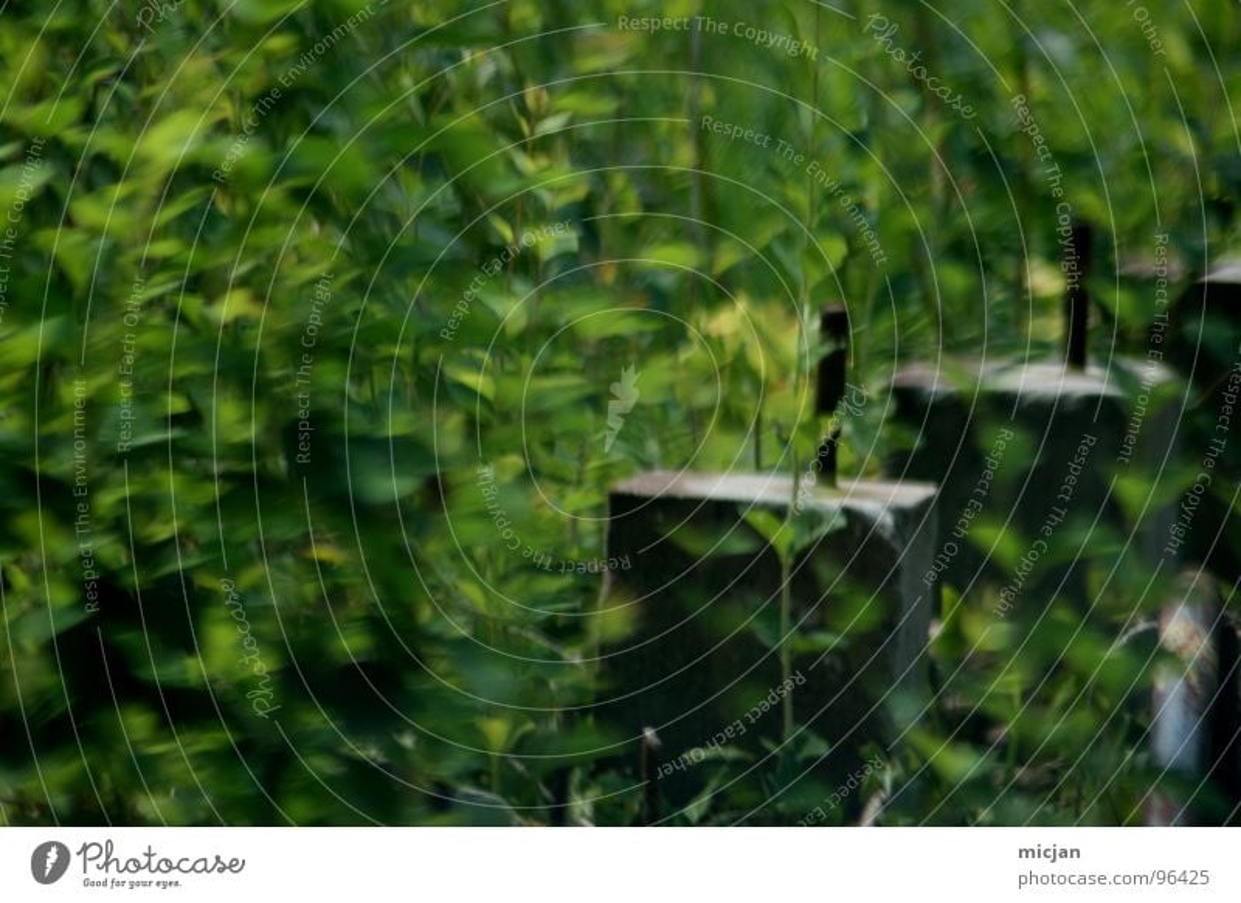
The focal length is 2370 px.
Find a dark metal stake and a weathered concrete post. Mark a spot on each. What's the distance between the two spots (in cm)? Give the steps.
Dark metal stake: at (832, 384), depth: about 209.8 cm
Weathered concrete post: at (1049, 432), depth: about 215.9 cm
Offset in the image plane: about 20.8 cm
Depth offset = 215.9 - 209.8 = 6.1 cm
Distance = sqrt(offset in the image plane^2 + depth offset^2) = sqrt(20.8^2 + 6.1^2) = 21.7 cm
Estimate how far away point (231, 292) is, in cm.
191.7
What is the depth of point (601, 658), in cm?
213.5
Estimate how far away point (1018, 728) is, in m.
2.17
